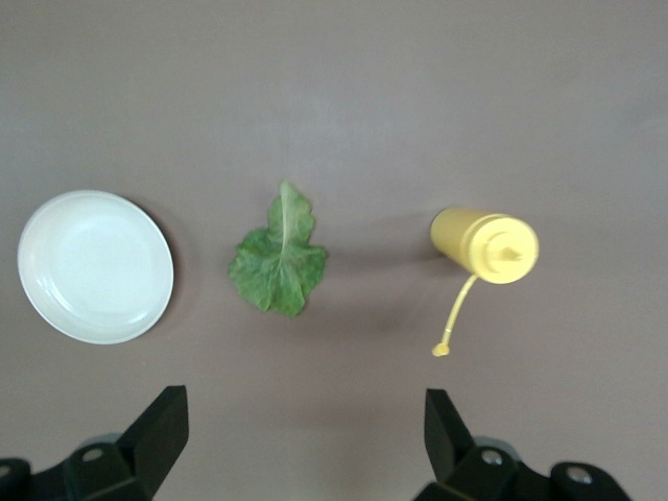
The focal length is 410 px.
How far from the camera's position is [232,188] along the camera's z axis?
1.702 feet

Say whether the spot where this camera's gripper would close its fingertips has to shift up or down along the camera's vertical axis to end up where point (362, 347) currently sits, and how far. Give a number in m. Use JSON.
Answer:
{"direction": "down", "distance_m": 0.070}

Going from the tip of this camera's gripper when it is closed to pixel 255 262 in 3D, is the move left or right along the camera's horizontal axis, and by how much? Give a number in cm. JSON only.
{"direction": "left", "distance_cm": 9.5}

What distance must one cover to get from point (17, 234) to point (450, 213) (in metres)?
0.562

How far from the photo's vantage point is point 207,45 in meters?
0.491

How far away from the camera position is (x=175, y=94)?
0.500m

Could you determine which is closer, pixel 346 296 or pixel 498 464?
pixel 498 464

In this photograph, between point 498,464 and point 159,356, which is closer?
point 498,464

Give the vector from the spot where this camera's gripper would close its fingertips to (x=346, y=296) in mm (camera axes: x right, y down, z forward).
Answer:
(23, 0, 378)

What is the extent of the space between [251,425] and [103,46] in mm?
532

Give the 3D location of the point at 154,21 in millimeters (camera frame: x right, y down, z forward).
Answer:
(-221, -281, 487)

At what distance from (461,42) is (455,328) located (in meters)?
0.365

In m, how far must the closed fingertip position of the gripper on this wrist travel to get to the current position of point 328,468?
0.490

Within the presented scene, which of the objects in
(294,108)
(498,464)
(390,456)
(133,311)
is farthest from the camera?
(390,456)

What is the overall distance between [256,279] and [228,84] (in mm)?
248

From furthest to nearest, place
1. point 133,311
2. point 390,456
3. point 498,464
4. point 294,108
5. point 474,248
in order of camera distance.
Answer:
1. point 390,456
2. point 133,311
3. point 294,108
4. point 474,248
5. point 498,464

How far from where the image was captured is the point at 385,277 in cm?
53.7

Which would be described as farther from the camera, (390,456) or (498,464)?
(390,456)

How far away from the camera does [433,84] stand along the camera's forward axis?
1.631 feet

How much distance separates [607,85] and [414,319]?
0.381 metres

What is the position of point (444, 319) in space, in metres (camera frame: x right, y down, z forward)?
(0.146, 0.092, 0.546)

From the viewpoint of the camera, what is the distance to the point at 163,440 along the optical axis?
5.06 inches

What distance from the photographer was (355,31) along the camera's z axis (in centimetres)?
48.8

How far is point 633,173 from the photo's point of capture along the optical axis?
0.514 meters

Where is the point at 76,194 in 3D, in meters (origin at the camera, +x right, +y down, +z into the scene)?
(-0.324, -0.072, 0.499)

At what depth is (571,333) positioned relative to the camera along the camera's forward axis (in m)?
0.548
